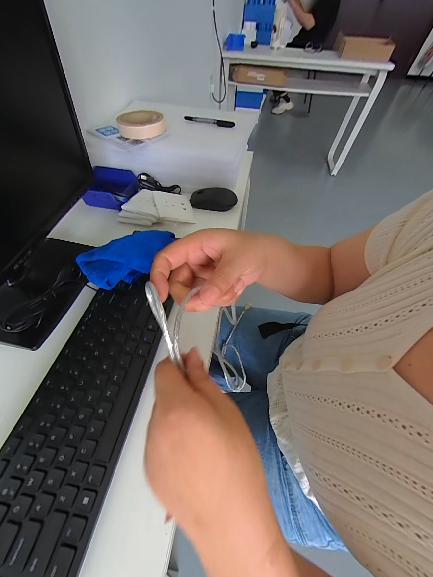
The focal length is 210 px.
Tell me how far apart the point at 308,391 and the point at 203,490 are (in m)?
0.171

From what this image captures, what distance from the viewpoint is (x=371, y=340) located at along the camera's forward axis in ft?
0.642

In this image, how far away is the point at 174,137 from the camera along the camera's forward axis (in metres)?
0.502

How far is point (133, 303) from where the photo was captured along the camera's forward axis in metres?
0.331

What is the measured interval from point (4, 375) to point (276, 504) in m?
0.466

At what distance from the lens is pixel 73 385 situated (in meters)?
0.264

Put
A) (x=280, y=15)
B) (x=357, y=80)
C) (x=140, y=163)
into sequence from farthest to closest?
(x=357, y=80) > (x=280, y=15) > (x=140, y=163)

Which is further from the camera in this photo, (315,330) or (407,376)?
(315,330)

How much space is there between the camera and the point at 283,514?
350 millimetres

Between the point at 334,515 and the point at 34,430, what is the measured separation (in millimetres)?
315

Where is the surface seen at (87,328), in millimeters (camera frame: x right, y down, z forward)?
(-187, 59, 307)

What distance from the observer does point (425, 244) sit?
0.188 meters

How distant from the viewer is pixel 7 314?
0.988 feet

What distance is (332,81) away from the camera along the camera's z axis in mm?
1554

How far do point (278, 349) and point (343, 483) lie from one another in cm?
32.3

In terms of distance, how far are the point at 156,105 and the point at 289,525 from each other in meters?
1.005

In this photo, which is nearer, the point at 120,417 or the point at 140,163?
the point at 120,417

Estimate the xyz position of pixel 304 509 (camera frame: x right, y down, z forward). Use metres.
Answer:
(0.143, 0.357, 0.342)

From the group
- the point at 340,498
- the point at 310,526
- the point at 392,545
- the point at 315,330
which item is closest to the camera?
the point at 392,545

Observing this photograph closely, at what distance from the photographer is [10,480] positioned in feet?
0.703

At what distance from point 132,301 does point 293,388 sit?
0.878 feet

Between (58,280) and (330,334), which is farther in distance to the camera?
(58,280)

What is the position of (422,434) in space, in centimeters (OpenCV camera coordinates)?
(13.7, 9.7, 14.0)
